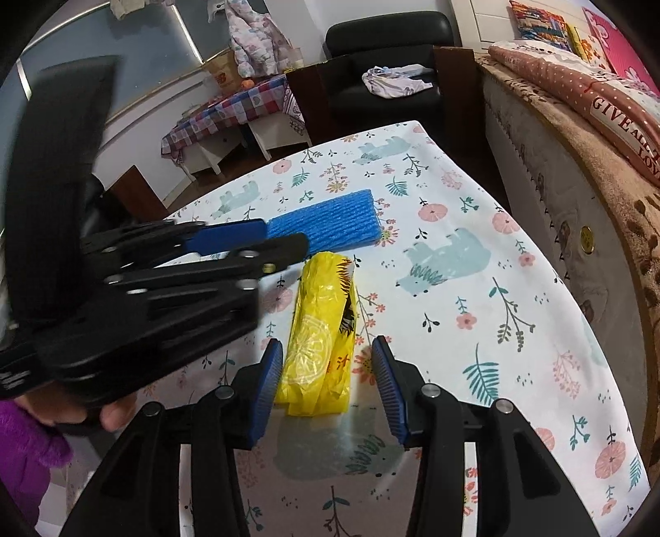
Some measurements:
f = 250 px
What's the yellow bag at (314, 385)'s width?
3.3 centimeters
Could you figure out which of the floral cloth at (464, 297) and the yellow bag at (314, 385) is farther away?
the floral cloth
